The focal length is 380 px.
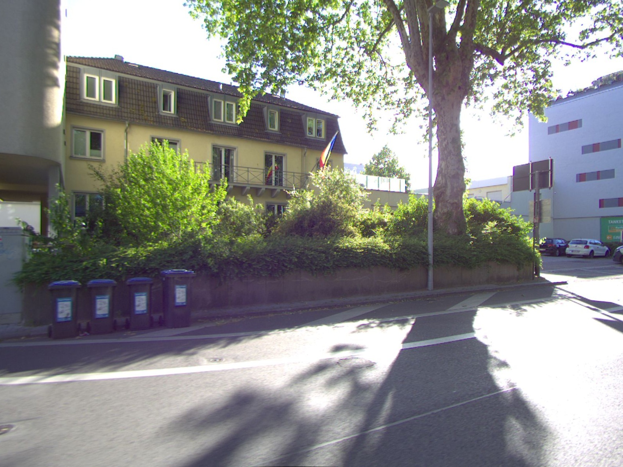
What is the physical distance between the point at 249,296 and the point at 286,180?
17598 millimetres

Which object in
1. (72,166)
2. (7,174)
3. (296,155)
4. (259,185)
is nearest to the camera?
(7,174)

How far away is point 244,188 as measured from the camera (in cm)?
2344

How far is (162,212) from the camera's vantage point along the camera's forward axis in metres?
8.90

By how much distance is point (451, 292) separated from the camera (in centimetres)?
1216

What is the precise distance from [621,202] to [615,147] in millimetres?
5359

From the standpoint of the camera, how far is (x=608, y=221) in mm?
40125

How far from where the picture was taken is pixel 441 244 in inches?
518

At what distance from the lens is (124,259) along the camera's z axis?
26.1ft

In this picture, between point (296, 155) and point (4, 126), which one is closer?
point (4, 126)

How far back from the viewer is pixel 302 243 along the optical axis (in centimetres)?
1079

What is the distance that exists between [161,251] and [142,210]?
983 mm

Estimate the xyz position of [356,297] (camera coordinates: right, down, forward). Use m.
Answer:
(1.19, 1.68, 10.44)

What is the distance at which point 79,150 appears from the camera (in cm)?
1978

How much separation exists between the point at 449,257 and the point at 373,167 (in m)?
34.1

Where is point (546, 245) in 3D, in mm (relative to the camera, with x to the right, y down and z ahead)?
(18875, 937, 31655)

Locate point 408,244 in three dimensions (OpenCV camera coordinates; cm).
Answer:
(310, 35, 1249)

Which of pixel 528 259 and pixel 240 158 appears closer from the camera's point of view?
pixel 528 259

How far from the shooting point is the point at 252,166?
81.3 feet

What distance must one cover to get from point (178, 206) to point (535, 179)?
52.0 ft

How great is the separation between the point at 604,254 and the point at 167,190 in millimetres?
34548

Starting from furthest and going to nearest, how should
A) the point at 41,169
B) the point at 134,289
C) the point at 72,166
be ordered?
the point at 72,166
the point at 41,169
the point at 134,289

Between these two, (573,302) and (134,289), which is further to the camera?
(573,302)
